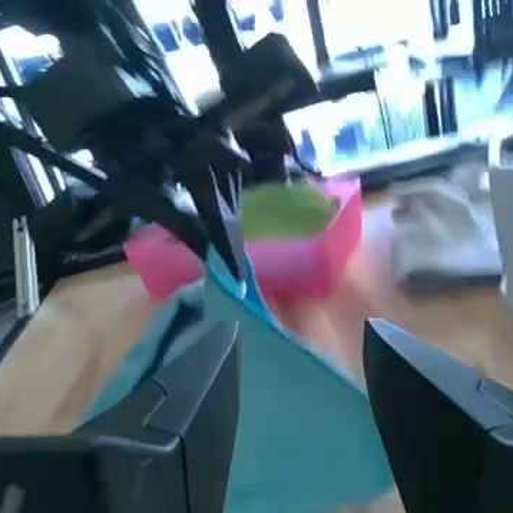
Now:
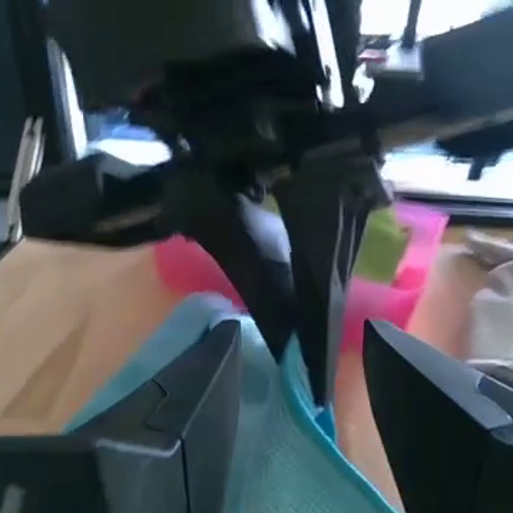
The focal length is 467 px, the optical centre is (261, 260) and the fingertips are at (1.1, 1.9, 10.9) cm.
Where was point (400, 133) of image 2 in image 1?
[235, 118]
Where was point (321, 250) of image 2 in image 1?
[209, 196]
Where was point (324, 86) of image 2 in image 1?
[182, 107]
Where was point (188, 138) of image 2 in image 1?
[116, 159]
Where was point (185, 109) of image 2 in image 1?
[110, 143]
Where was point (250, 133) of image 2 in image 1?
[150, 145]
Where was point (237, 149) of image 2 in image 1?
[147, 156]
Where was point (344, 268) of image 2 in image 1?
[231, 203]
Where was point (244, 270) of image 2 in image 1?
[178, 226]
